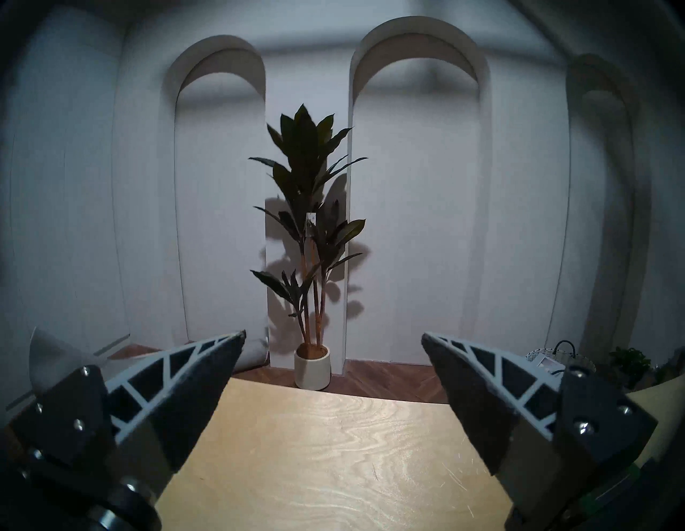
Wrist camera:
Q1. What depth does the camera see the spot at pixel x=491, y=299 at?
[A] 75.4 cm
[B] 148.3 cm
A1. B

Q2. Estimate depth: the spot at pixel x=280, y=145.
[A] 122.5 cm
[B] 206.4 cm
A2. A

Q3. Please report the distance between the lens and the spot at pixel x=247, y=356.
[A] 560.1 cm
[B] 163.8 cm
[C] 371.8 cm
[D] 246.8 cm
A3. B

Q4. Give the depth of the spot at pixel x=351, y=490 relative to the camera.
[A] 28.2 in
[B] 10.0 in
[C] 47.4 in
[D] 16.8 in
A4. B

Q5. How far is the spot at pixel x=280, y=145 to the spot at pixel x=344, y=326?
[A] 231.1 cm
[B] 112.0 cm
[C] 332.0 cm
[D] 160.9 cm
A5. B

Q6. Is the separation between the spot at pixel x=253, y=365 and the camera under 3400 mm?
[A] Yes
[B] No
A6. A

